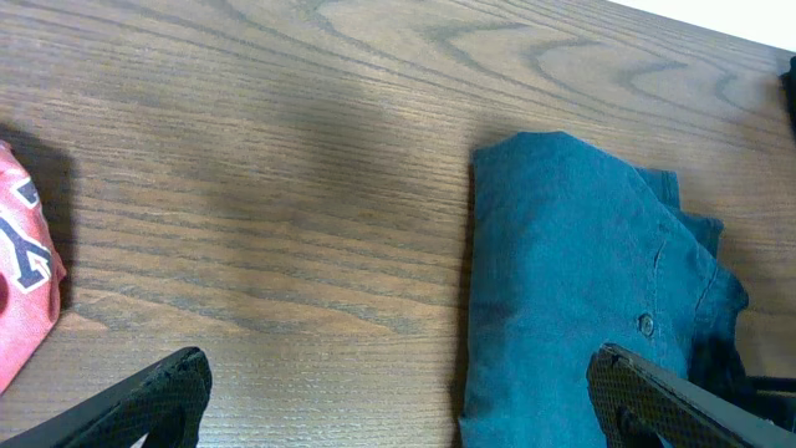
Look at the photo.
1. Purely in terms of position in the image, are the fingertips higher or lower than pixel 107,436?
higher
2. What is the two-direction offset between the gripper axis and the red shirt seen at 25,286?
17.7 cm to the left / 3.7 cm down
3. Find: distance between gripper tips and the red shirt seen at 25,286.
around 19.9 cm
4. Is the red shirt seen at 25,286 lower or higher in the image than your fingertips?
higher
